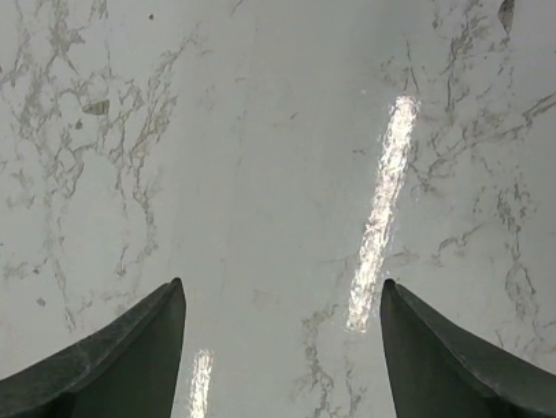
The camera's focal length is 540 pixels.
The distance from the camera to the surface at (555,224) comes out to two hundred three millimetres.
Measured from the camera, the surface at (18,136) sits behind the surface at (211,148) by ninety-six millimetres.
The extra depth of the surface at (137,274) over the surface at (299,200) is seventy-seven millimetres.
The range from the camera to the surface at (52,258) is three hundred ninety millimetres.
The distance between the lens and the surface at (67,113) is three hundred fifty millimetres.
